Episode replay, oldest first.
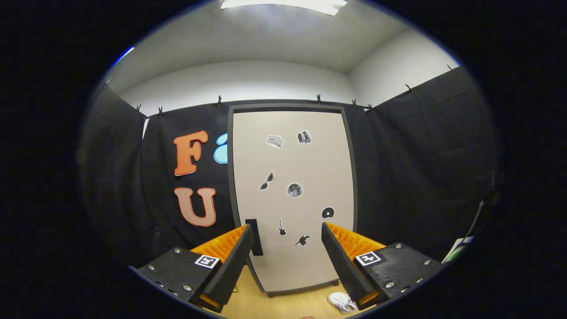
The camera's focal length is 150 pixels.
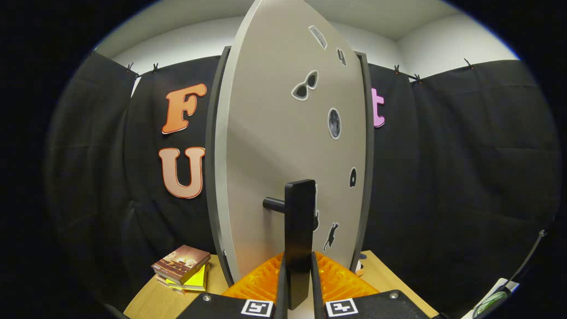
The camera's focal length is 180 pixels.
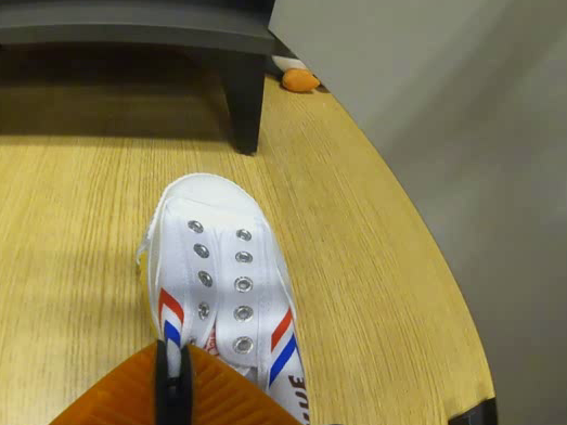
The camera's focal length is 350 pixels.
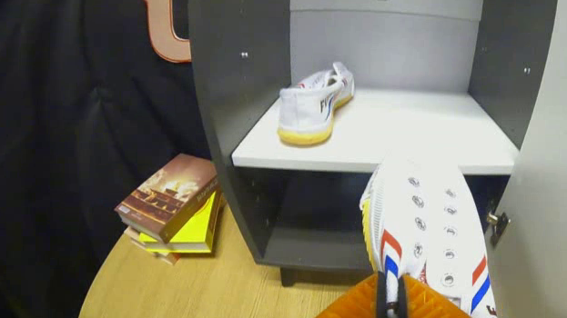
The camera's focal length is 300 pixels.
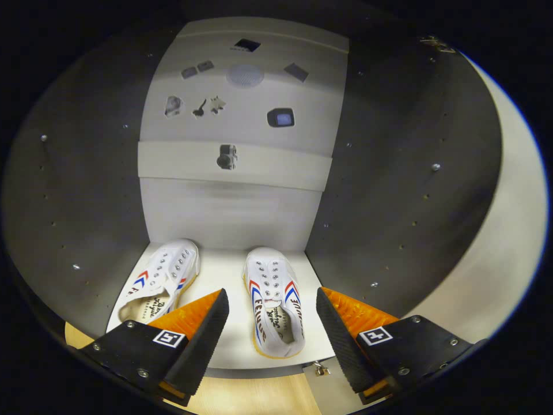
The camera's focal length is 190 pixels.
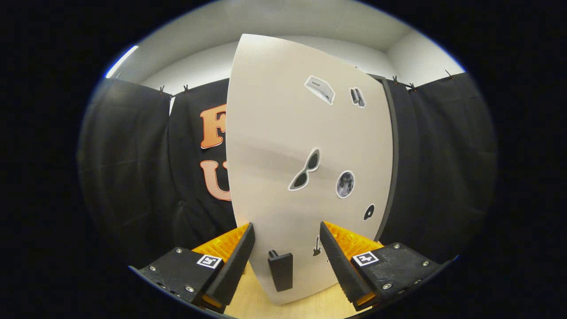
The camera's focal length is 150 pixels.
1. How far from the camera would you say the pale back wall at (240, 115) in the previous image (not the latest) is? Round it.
27 cm
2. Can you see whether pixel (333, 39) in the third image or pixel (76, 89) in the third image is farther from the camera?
pixel (76, 89) in the third image
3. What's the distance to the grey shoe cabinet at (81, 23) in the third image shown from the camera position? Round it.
18 cm
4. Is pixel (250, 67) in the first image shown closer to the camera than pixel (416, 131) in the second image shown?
nope
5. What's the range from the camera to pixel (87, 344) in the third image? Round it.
17 cm
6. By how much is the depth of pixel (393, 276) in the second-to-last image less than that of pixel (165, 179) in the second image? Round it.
68 cm
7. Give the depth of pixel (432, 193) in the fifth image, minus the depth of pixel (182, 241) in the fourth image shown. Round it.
-41 cm
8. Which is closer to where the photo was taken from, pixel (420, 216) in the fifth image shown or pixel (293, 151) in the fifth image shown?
pixel (420, 216) in the fifth image shown
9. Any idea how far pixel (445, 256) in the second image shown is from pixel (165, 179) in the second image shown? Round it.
169 cm
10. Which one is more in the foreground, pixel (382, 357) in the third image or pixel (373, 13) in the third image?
pixel (373, 13) in the third image
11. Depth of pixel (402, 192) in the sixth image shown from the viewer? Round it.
77 cm
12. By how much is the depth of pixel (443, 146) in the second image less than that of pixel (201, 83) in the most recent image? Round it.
12 cm
